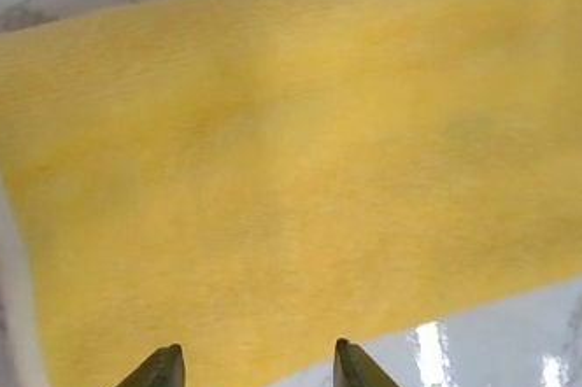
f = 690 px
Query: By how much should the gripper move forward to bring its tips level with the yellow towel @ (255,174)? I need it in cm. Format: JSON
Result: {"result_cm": 7.0}
